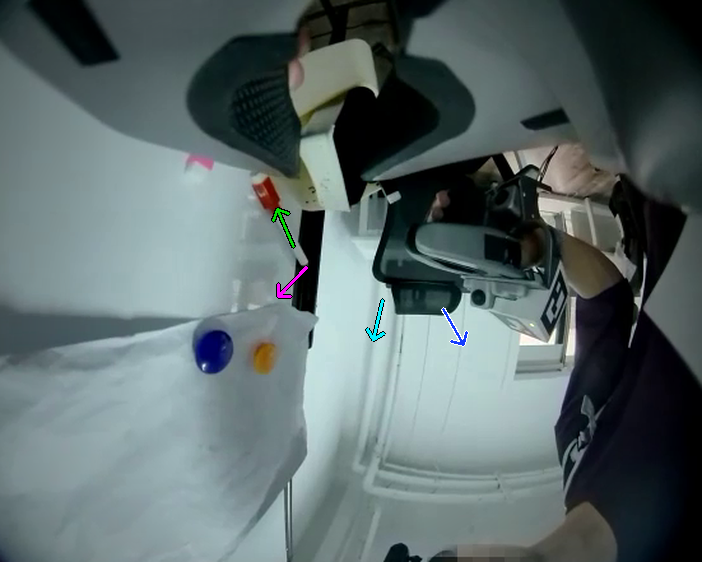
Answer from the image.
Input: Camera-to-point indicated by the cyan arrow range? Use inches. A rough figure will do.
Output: about 70 inches
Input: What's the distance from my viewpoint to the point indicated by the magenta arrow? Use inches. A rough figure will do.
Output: about 7 inches
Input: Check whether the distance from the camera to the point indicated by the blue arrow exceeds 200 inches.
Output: no
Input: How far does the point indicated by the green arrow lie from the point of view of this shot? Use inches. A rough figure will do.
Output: about 6 inches
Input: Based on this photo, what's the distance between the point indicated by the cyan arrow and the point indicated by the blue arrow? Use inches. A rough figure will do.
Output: about 33 inches
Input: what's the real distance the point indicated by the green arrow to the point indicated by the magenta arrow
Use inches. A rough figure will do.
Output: about 3 inches
